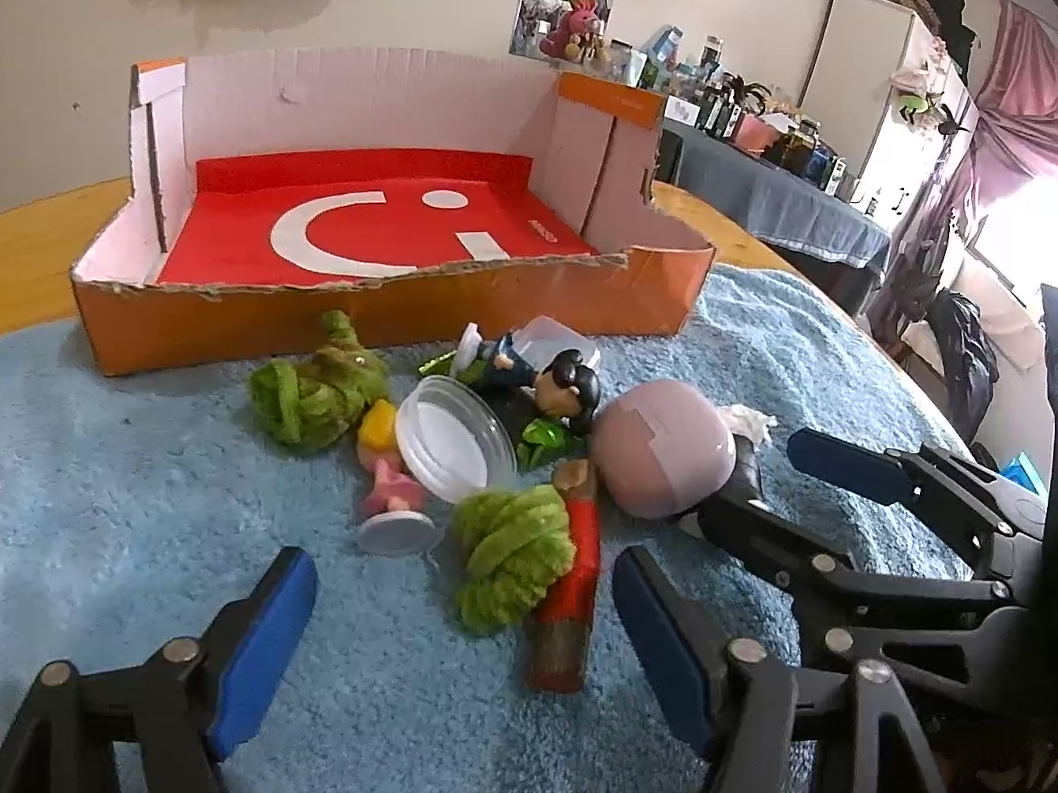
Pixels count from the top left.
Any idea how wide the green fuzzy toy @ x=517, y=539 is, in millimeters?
~26 millimeters.
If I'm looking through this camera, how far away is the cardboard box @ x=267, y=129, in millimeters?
~269 millimeters.
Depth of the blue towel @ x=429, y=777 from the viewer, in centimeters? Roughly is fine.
~9 centimeters.
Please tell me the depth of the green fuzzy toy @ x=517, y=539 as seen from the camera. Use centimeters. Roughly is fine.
~11 centimeters.
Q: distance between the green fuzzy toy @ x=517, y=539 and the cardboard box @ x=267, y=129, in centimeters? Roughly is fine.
~32 centimeters.
